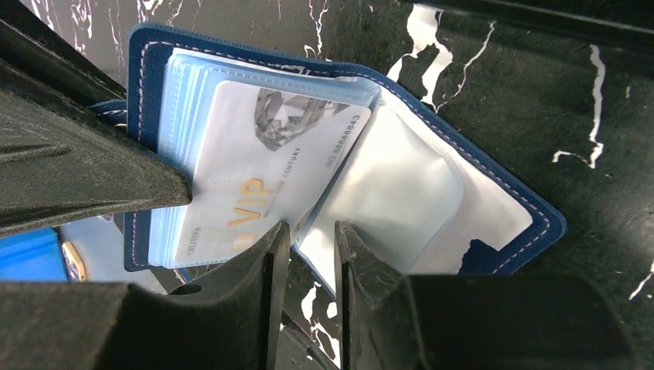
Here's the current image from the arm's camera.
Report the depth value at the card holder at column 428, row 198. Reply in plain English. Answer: The card holder sits about 11.9 cm away.
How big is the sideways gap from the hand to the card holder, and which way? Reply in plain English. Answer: Around 4.4 cm right.
